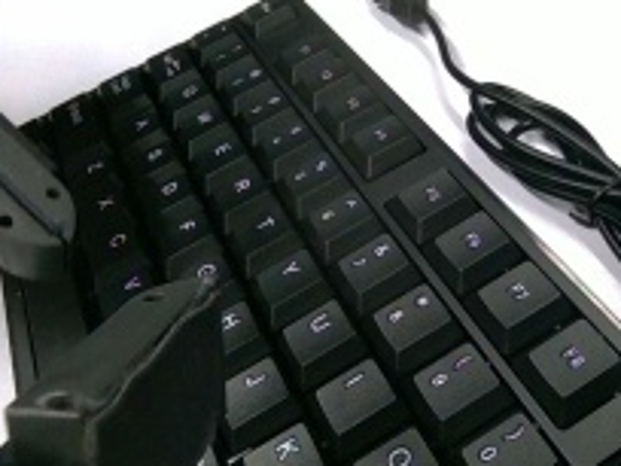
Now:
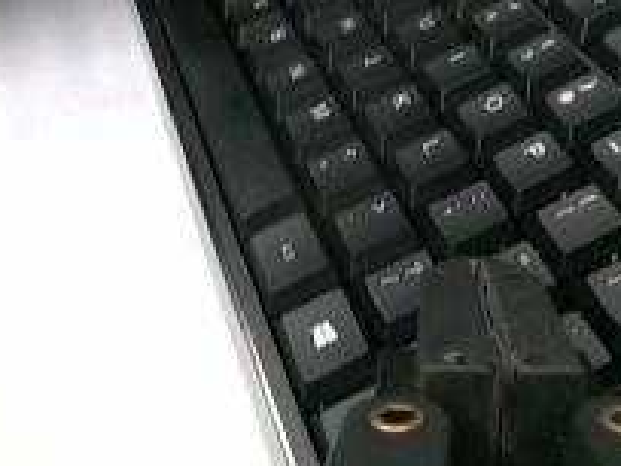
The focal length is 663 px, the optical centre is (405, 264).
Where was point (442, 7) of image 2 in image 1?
[342, 292]
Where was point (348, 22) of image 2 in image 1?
[229, 319]
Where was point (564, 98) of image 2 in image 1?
[486, 460]
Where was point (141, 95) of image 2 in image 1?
[3, 386]
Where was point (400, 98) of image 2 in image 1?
[285, 448]
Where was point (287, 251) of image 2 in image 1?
out of view
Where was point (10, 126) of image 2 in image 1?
out of view
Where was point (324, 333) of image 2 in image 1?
out of view
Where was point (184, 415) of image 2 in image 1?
out of view
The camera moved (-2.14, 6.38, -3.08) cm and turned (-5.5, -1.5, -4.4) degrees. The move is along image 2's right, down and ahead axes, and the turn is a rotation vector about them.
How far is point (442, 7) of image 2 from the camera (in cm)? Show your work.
In image 1: (342, 292)
Lens distortion: small
Corrected for the turn = (342, 292) rotated by (5.5, 1.5, 4.4) degrees = (360, 224)
Parallax in y = 224 - 7 = 217 px
Pixels from centre = 224 - 264 = -40 px
Depth = (focal length * move down - pixels from centre * move ahead) / parallax = (663 * 6.38 - (-40) * (-3.08)) / 217 = (4229.94 - 123.2) / 217 = 4106.74 / 217 = 18.9 cm
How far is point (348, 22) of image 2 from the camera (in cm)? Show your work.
In image 1: (229, 319)
Lens distortion: small
Corrected for the turn = (229, 319) rotated by (5.5, 1.5, 4.4) degrees = (247, 242)
Parallax in y = 242 - 22 = 220 px
Pixels from centre = 242 - 264 = -22 px
Depth = (focal length * move down - pixels from centre * move ahead) / parallax = (663 * 6.38 - (-22) * (-3.08)) / 220 = (4229.94 - 67.76) / 220 = 4162.18 / 220 = 18.9 cm
